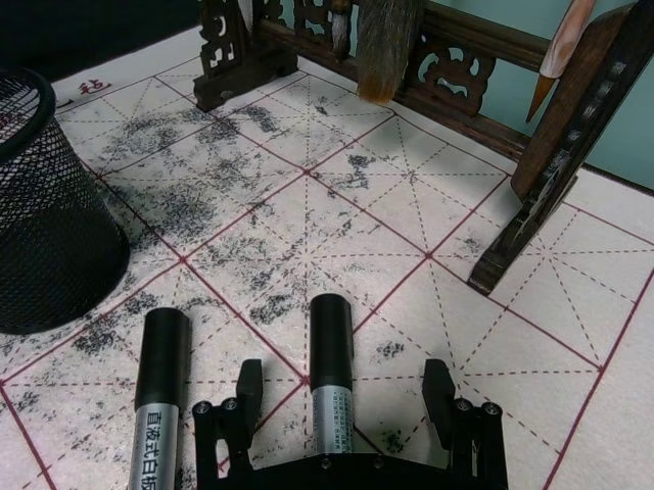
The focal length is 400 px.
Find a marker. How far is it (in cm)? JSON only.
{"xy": [167, 334], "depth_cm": 18.4}
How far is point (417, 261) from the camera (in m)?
0.23
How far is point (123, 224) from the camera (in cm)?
24.8
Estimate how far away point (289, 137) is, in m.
0.30
